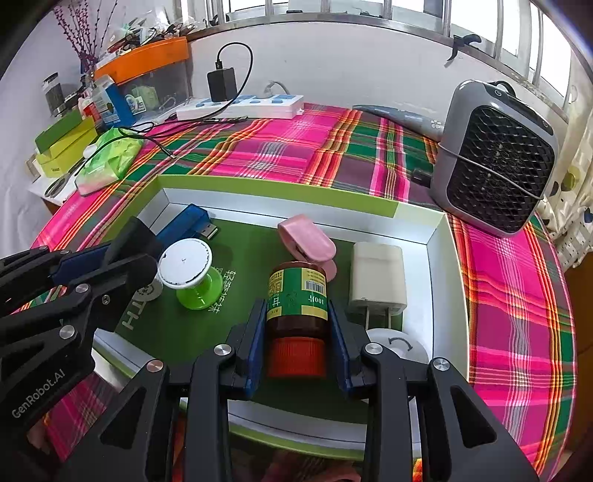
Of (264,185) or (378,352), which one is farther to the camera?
(264,185)

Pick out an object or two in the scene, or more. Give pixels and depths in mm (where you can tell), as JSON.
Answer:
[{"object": "blue USB stick", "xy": [185, 226], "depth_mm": 155}, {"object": "white charger", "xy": [376, 278], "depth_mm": 121}, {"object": "white-topped green spool", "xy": [189, 273], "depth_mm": 111}, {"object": "green tissue pack", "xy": [111, 156], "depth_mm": 227}, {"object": "brown medicine bottle", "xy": [298, 297], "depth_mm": 102}, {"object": "grey fan heater", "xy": [493, 156]}]

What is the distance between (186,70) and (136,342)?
71.4 centimetres

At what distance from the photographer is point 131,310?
5.04 inches

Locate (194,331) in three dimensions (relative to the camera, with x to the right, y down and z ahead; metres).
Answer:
(-0.061, 0.050, 0.122)

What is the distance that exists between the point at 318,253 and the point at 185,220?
4.11 inches

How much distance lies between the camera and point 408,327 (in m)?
0.121

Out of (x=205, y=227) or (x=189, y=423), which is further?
(x=205, y=227)

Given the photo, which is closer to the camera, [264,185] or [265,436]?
[265,436]

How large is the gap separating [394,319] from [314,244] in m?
0.067

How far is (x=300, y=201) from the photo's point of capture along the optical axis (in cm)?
16.0

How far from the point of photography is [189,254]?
4.64 inches

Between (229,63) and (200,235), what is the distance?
0.574m

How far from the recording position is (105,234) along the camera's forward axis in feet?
0.419

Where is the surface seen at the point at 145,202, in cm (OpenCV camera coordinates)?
(-13.1, -4.1, 16.6)

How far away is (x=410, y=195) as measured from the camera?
19.7cm

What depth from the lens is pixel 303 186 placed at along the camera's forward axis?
0.492ft

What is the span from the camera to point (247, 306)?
5.24 inches
